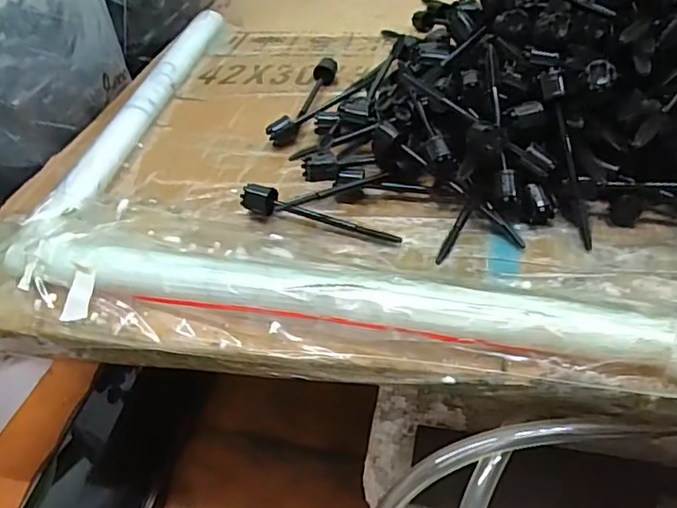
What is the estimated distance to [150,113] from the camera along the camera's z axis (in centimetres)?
38.9

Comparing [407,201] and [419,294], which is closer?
[419,294]

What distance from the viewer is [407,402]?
0.310m

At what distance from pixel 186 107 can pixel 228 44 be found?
105 mm

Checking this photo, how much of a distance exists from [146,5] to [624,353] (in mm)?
478

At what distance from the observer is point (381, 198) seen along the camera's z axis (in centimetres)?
31.3

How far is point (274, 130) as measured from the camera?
0.354 metres

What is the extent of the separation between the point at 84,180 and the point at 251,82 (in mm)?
154

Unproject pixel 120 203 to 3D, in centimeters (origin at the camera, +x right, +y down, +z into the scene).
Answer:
(-12.0, -2.8, 31.9)

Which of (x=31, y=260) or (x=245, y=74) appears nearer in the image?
(x=31, y=260)

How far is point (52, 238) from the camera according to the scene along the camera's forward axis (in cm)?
28.9

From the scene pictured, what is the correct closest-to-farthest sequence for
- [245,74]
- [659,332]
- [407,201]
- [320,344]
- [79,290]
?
[659,332], [320,344], [79,290], [407,201], [245,74]

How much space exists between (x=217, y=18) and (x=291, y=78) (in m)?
0.131

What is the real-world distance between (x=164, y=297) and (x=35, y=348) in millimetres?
70

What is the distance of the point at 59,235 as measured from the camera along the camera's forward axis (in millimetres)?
290

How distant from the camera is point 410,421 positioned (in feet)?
1.007

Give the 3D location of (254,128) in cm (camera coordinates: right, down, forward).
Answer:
(-5.5, -8.3, 37.9)

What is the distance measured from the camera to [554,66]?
27.9 centimetres

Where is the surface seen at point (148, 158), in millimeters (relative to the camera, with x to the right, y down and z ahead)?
(-119, -60, 362)

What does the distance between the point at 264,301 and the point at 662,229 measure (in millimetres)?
192

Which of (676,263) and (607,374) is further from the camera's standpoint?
(676,263)

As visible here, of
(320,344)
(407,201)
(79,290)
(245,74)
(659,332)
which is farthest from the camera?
(245,74)

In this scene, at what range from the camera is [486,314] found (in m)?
0.222
